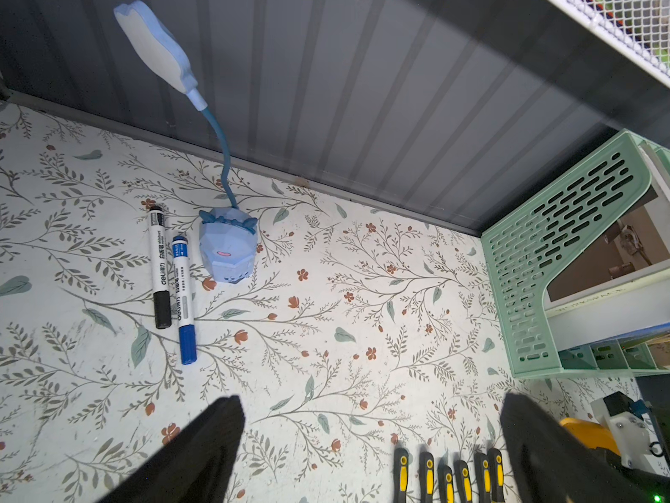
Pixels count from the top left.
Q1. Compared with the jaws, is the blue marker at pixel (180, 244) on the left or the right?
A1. Left

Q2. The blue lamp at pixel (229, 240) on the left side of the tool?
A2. Yes

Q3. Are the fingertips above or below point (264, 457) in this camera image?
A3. Above

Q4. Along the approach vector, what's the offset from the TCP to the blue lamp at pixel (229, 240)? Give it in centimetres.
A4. 20.3 centimetres

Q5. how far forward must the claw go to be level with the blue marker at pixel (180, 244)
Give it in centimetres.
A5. 24.5 centimetres

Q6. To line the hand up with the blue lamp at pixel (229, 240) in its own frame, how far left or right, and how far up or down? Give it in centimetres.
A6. Left: 14.3 centimetres, then down: 3.8 centimetres

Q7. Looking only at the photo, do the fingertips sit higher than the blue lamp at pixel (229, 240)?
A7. No

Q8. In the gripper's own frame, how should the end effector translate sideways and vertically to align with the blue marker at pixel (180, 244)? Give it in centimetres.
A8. Left: 22.4 centimetres, then down: 6.2 centimetres

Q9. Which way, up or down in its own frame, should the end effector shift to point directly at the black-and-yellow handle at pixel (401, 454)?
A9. Down

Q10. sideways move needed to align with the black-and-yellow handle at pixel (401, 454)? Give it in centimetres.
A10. Right: 4.0 centimetres

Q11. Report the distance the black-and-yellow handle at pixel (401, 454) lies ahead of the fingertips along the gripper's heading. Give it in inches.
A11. 5.5 inches

